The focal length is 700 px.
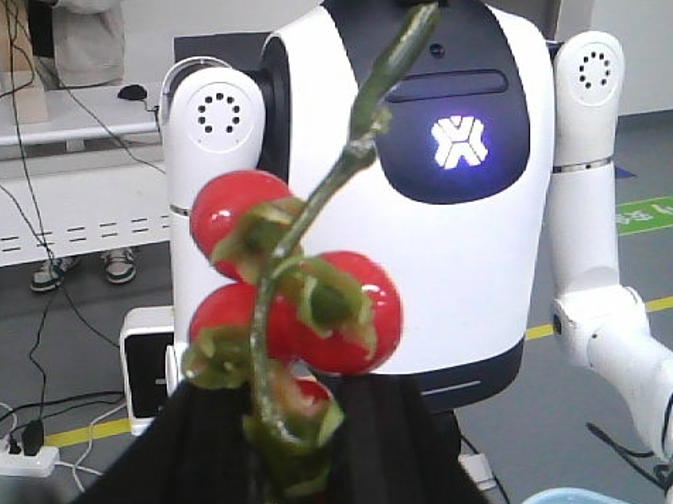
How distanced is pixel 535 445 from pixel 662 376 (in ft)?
4.30

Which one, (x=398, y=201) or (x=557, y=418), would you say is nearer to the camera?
(x=398, y=201)

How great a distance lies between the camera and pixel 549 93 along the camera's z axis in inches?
29.89

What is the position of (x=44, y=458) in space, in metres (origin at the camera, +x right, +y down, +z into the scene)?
(-0.771, 0.546, 1.821)

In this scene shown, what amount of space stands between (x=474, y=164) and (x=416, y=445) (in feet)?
2.00

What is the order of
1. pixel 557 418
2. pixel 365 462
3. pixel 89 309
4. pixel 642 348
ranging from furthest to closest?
pixel 89 309, pixel 557 418, pixel 642 348, pixel 365 462

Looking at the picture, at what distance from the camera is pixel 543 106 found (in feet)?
2.45

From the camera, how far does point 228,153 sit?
0.70 meters

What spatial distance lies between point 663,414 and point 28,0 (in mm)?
2191

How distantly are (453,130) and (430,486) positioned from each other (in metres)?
0.62

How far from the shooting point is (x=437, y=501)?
0.09 meters

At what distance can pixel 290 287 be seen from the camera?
0.11 meters

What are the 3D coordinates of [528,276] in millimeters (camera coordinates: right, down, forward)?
(208, 26, 775)

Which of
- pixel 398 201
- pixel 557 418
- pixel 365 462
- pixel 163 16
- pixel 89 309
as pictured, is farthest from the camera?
pixel 163 16

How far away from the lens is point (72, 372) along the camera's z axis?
2196mm

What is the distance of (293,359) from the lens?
0.11m

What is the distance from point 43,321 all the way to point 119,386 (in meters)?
0.50

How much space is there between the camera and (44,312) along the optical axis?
248.6 cm

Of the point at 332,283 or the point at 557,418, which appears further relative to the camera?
the point at 557,418

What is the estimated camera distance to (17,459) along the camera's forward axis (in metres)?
1.81

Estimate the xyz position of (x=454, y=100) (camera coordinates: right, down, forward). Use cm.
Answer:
(11.5, -14.8, 68.9)

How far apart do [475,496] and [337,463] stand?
19 mm

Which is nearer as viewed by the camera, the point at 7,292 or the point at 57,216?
the point at 57,216
